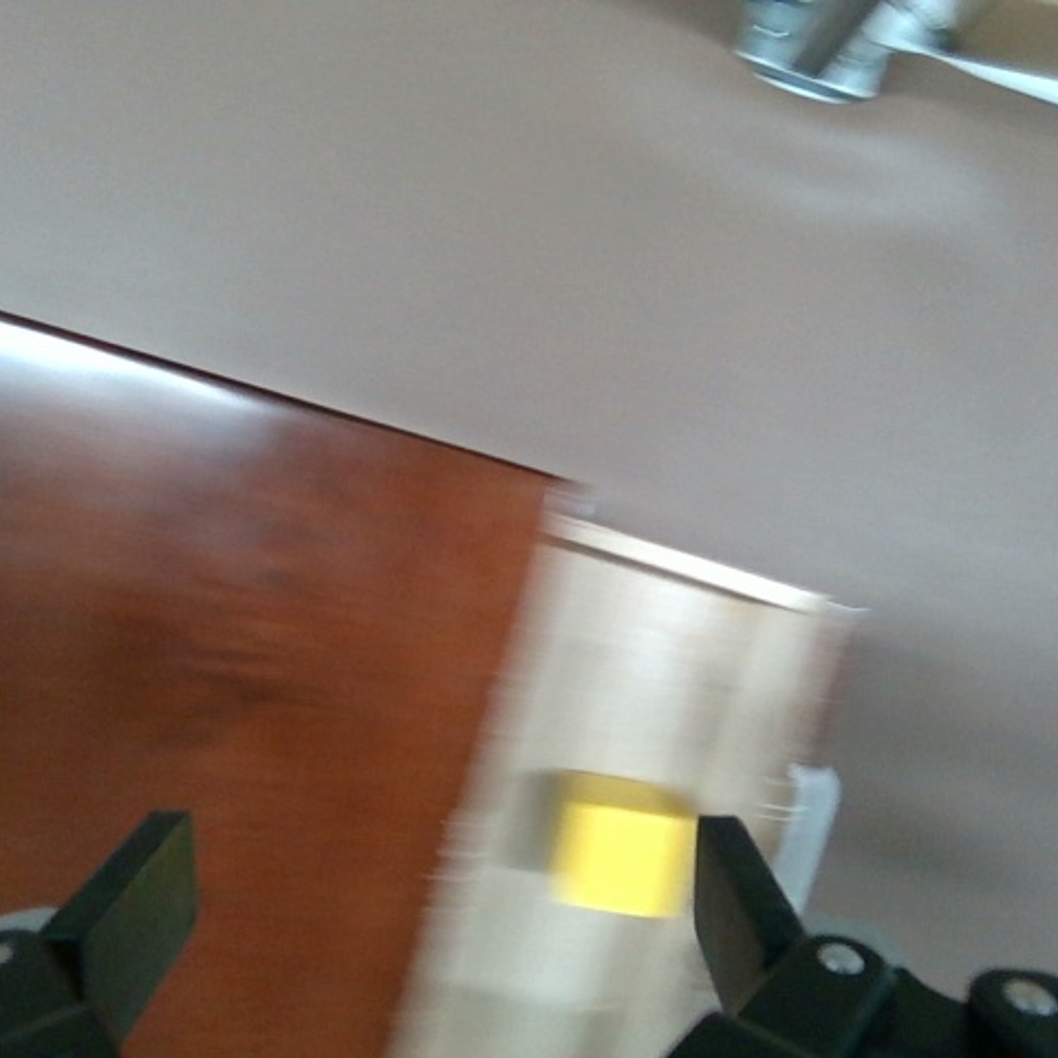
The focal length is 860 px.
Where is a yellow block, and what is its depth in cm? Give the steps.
Location: (627, 832)
Edge pixels: (614, 910), (631, 781)
Apparent size = sqrt((631 - 614)**2 + (910 - 781)**2) = 130 px
Physical size ~ 6.2 cm
Depth = focal length * physical size / apparent size = 860 * 6.2 / 130 = 41.0 cm
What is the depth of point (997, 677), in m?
0.571
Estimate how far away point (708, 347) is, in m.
0.559
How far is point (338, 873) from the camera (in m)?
0.351
